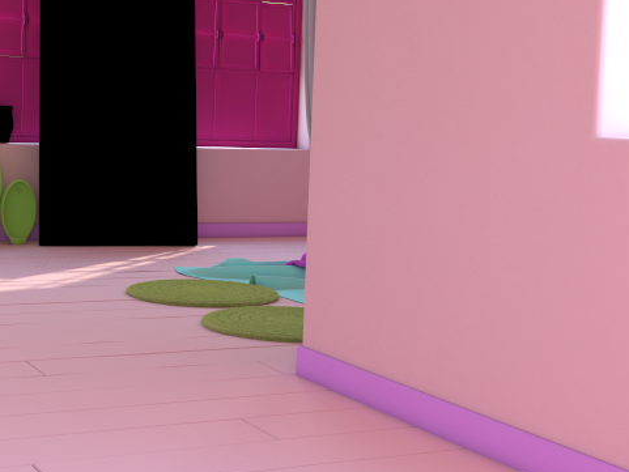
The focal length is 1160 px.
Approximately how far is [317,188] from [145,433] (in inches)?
47.3

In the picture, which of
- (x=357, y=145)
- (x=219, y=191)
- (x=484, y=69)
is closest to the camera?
(x=484, y=69)

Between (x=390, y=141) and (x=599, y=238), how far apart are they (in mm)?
963

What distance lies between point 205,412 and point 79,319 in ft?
5.56

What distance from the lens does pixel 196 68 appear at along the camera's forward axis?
9.11 m

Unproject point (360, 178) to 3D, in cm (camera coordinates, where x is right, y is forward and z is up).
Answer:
(15, 398, 20)

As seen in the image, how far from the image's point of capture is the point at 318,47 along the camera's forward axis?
13.8ft

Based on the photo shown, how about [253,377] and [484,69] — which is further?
[253,377]

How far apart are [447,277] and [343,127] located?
29.9 inches

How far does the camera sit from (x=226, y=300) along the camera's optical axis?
5829mm

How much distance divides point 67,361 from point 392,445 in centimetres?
146

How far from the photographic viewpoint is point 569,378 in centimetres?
315

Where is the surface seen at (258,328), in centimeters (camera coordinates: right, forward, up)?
(-25, 508, -40)

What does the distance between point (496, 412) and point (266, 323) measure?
6.46 ft

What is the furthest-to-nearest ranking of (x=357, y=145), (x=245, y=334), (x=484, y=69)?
(x=245, y=334), (x=357, y=145), (x=484, y=69)

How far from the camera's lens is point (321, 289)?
4.21 m

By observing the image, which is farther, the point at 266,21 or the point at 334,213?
the point at 266,21

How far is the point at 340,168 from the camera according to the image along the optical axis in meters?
4.08

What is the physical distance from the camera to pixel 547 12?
3185 mm

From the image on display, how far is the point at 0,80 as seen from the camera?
8314 millimetres

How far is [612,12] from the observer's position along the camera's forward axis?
3.03 meters

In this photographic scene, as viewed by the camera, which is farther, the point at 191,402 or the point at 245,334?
the point at 245,334

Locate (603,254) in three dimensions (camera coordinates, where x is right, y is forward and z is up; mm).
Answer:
(724, 3033, -44)
